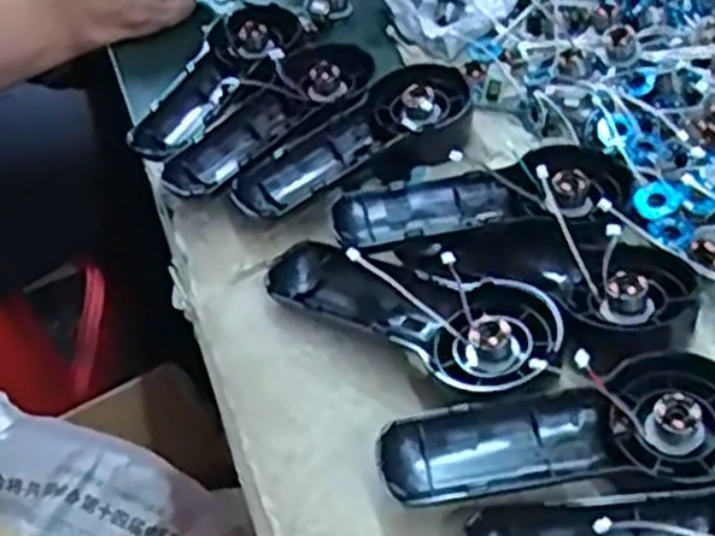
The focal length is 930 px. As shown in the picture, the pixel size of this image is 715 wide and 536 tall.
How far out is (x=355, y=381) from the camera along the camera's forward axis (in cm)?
43.4

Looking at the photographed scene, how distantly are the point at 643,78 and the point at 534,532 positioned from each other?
0.29 m

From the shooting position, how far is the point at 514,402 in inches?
15.30

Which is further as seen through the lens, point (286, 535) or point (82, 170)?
point (82, 170)

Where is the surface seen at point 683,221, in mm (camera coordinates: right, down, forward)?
(165, -24, 466)

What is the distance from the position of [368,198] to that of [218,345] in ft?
0.35

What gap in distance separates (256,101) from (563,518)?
0.30 metres

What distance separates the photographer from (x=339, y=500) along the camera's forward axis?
396mm

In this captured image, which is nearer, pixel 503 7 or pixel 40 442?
pixel 503 7

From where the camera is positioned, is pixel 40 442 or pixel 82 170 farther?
pixel 82 170

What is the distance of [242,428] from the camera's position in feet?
1.40

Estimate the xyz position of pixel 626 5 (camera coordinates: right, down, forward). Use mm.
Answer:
(163, -159, 557)

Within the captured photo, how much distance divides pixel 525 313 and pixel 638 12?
24.0 centimetres

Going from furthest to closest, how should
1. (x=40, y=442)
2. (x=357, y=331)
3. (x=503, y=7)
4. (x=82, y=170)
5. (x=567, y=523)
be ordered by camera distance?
(x=82, y=170)
(x=40, y=442)
(x=503, y=7)
(x=357, y=331)
(x=567, y=523)

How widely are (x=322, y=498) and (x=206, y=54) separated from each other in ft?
1.04

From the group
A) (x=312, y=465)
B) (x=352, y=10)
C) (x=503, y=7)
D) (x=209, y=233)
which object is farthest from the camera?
(x=352, y=10)

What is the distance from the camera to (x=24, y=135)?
2.762 ft

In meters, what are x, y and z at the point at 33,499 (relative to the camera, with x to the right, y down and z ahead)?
(-0.265, 0.189, 0.761)

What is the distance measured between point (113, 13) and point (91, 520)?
0.41m

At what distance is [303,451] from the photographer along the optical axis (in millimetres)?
415

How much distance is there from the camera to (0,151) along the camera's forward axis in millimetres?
838

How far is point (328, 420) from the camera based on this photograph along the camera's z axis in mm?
421

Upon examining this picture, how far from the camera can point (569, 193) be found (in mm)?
461
